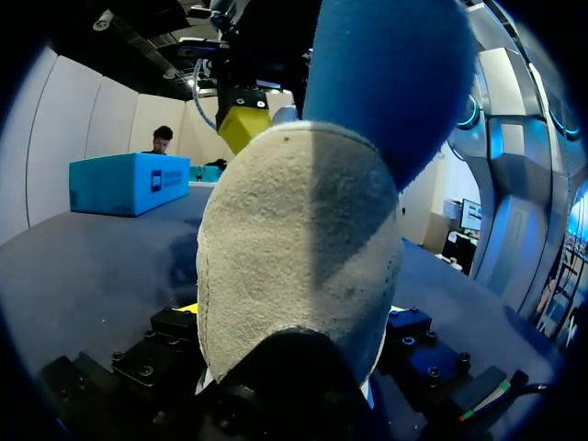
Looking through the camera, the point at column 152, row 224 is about 30.3cm away.
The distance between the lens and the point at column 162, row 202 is 45.5cm.
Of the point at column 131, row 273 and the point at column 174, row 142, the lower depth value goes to the point at column 131, row 273.
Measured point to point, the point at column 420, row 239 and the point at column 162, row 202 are 317.6cm apart.
